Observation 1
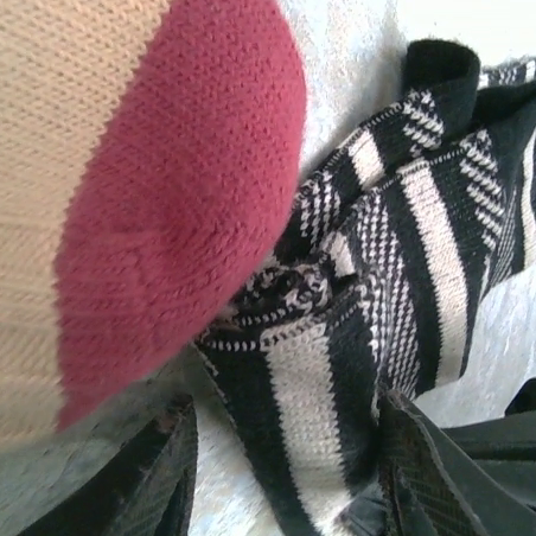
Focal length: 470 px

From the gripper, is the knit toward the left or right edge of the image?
Right
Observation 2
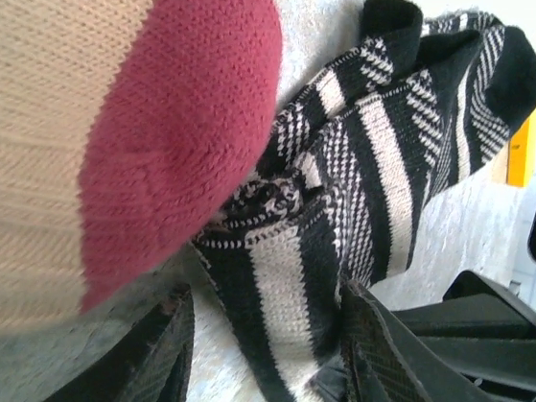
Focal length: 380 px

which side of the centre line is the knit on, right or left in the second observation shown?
Right
